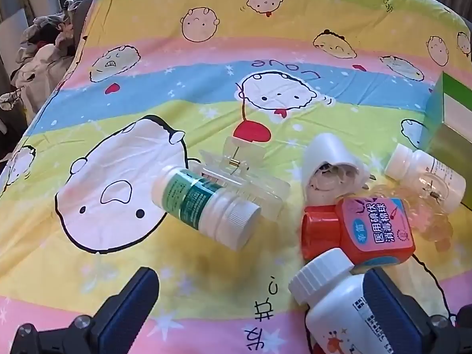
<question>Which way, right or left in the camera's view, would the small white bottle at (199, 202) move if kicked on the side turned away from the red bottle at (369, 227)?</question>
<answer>right</answer>
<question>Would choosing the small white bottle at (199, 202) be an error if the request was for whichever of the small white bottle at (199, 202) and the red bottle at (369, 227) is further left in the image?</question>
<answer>no</answer>
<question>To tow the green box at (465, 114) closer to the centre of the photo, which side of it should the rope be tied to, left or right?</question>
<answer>left</answer>
